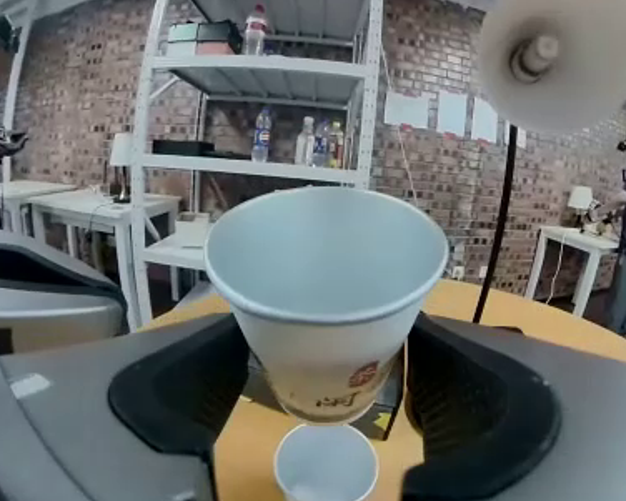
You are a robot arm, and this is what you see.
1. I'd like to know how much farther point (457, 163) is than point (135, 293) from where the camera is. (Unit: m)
I'd say 0.244 metres.
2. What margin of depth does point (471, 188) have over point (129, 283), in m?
Point (471, 188) is 0.355 metres farther back.
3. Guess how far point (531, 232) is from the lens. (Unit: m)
I'd say 1.564 metres.
